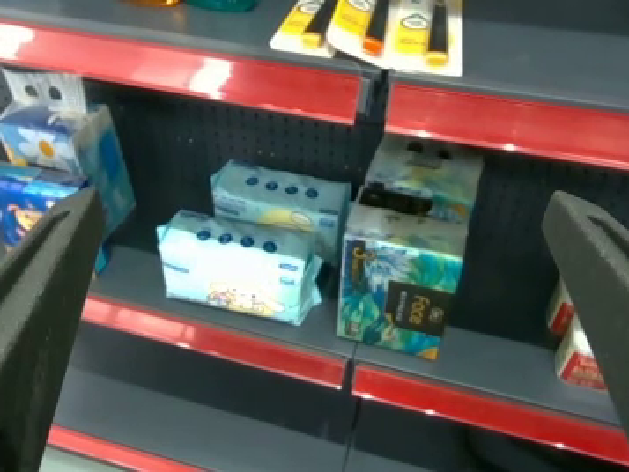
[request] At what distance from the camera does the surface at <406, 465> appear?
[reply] Roughly 101.4 cm from the viewpoint.
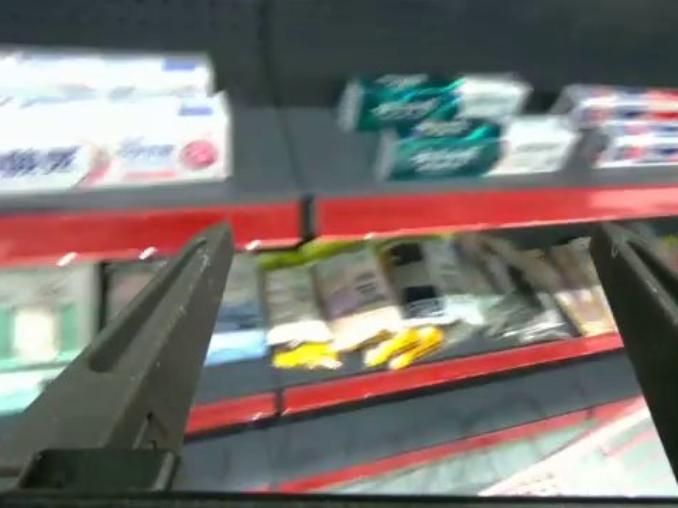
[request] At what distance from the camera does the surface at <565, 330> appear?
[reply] Roughly 94.4 cm from the viewpoint.
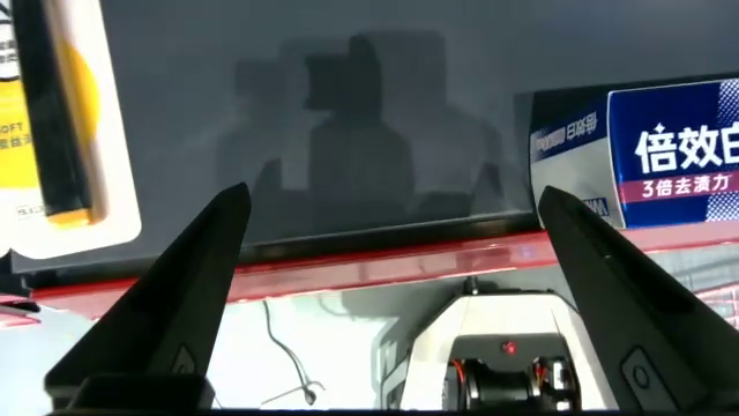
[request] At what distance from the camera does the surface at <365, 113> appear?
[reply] Roughly 17.8 cm from the viewpoint.
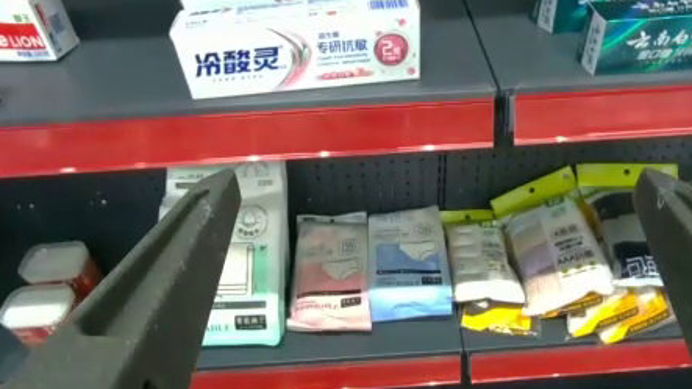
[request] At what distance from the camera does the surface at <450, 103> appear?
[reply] Roughly 40.1 cm from the viewpoint.
